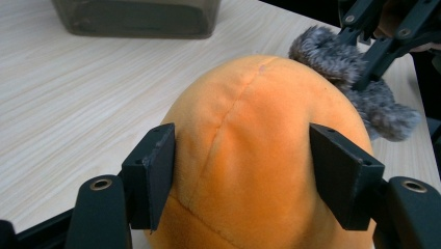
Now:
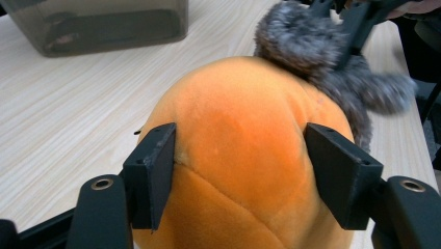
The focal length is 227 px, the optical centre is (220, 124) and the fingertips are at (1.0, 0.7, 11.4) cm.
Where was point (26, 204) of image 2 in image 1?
[32, 186]
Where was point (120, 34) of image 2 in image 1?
[148, 23]
